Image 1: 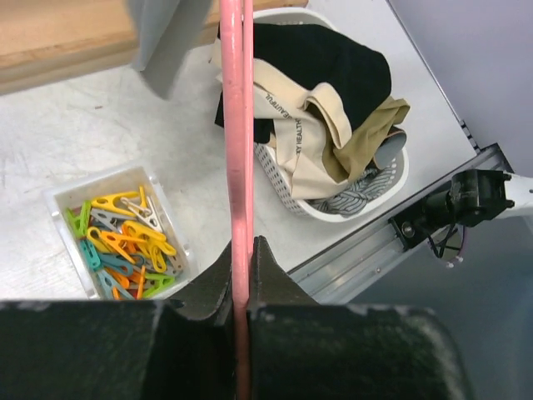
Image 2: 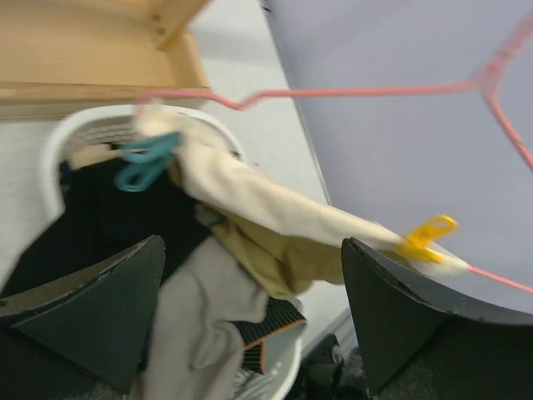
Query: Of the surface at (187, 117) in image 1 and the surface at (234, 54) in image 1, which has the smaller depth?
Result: Pretty sure it's the surface at (234, 54) in image 1.
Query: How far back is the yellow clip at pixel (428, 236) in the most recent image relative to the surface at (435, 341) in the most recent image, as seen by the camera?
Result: The yellow clip at pixel (428, 236) in the most recent image is 17.5 cm farther back.
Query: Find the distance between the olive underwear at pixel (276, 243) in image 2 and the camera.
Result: Approximately 34.4 cm.
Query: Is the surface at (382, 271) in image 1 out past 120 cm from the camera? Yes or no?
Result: no
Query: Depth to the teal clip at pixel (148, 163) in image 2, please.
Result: It's about 22.7 cm away.
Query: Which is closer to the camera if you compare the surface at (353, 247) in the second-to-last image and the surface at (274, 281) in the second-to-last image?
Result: The surface at (274, 281) in the second-to-last image sits closer.
